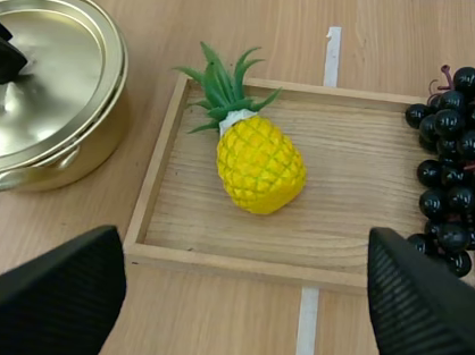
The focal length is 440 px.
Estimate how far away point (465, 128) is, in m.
0.31
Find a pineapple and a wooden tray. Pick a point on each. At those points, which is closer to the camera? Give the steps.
Pineapple: pixel (260, 167), depth ~ 29.1 cm
Wooden tray: pixel (356, 142), depth ~ 36.5 cm
Compare the depths: 29.1 < 36.5
Answer: pineapple
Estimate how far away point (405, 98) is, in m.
0.37
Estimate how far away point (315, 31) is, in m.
0.44
